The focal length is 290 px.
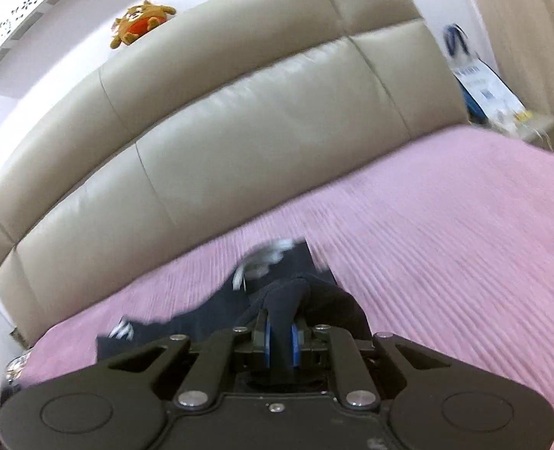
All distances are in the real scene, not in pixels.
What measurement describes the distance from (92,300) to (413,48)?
1.258 metres

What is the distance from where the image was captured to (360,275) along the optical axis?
406 millimetres

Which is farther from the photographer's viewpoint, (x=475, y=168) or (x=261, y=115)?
(x=261, y=115)

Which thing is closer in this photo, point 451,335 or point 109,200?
point 451,335

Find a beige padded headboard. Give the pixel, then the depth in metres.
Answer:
(237,131), 0.682 metres

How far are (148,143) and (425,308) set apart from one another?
0.721 m

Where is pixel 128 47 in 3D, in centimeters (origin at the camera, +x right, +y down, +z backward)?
(-43.0, -53.0, -63.7)

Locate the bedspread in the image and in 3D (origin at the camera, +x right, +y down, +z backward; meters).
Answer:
[448,254], at (0.245, 0.038, -0.356)

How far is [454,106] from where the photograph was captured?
690 millimetres

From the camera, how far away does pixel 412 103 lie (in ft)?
2.253

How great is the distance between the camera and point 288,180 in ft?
2.326

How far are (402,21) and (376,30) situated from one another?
0.095 meters

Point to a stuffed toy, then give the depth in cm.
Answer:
(141, 20), 64.2 cm

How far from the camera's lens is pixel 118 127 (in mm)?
676

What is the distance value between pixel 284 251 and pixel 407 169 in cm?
37.1

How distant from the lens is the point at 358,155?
0.707m

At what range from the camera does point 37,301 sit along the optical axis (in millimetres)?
779

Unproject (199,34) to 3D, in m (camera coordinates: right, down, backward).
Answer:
(-0.202, -0.508, -0.617)

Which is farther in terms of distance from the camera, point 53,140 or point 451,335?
point 53,140

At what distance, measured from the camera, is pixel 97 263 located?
73.9 cm
